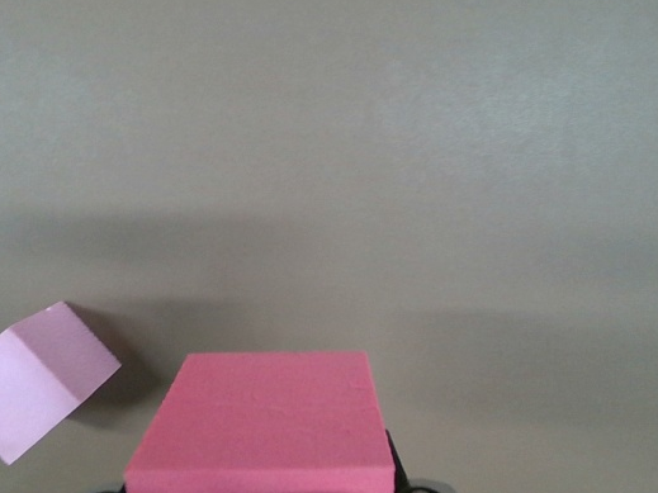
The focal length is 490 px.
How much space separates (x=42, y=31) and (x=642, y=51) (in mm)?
355

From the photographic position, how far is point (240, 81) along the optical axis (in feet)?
0.977

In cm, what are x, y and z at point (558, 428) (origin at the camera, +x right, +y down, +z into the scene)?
(15.6, 12.5, 33.4)

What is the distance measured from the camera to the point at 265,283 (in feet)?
1.041

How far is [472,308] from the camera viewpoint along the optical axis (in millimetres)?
321

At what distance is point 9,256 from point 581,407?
0.396 metres

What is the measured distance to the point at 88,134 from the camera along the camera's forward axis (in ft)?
0.991

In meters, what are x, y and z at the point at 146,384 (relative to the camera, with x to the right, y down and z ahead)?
(-0.126, 0.095, 0.328)

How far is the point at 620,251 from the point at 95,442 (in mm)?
376

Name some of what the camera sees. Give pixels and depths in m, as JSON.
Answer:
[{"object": "red block", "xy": [260, 420], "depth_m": 0.121}]

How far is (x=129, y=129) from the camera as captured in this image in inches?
11.87

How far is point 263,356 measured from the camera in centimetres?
15.7

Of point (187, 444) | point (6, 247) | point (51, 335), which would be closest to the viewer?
point (187, 444)

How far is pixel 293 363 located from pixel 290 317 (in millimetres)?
169

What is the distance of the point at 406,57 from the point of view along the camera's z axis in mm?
297

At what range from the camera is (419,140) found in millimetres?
304

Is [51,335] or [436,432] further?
[436,432]

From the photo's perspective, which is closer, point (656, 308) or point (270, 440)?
point (270, 440)
